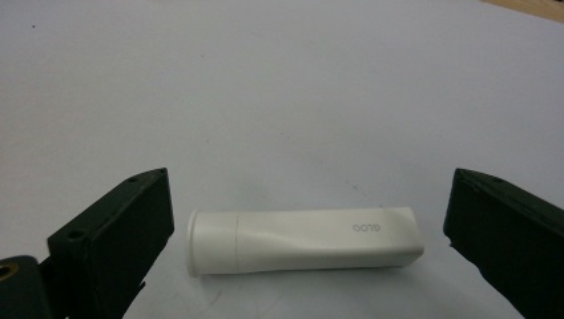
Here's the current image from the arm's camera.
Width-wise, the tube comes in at 0.023 m.
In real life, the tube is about 0.087 m long.
